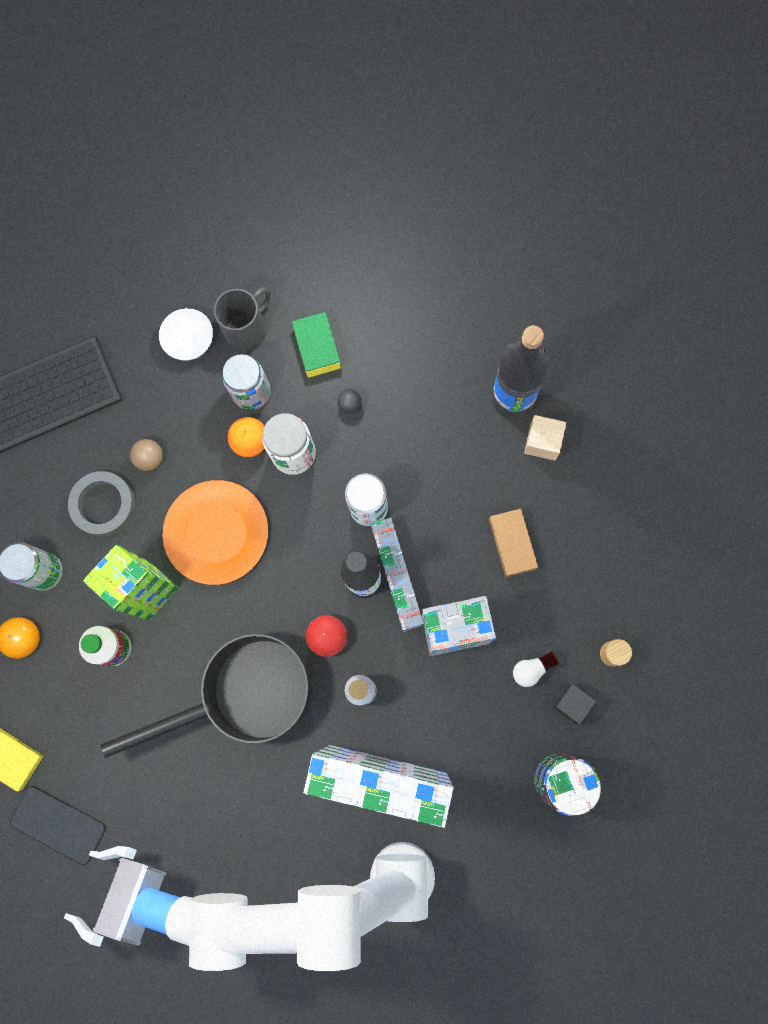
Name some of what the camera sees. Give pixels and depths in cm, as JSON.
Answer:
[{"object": "box", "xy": [458, 625], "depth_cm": 149.4}, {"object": "jar", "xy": [246, 382], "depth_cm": 163.8}]

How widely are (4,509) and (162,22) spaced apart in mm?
987

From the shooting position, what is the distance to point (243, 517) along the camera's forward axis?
1.700 meters

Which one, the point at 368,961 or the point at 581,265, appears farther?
the point at 581,265

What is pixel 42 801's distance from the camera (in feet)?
5.301

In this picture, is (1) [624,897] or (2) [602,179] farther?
(2) [602,179]

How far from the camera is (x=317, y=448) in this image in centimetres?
172.5

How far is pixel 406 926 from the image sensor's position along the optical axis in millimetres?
1569

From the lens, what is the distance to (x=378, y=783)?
1322 mm

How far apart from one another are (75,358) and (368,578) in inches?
27.24

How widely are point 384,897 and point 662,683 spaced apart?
1.963 feet

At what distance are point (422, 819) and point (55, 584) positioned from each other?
0.773 metres

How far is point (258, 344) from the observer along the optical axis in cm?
175.7

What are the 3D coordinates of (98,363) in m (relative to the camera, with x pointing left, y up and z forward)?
(0.509, 0.265, 1.750)

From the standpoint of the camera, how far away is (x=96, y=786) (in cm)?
162.6

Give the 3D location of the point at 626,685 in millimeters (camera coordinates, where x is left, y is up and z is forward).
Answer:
(-403, -288, 1630)

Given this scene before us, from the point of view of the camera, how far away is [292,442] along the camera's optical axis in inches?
62.87

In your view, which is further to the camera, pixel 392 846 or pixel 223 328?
pixel 223 328
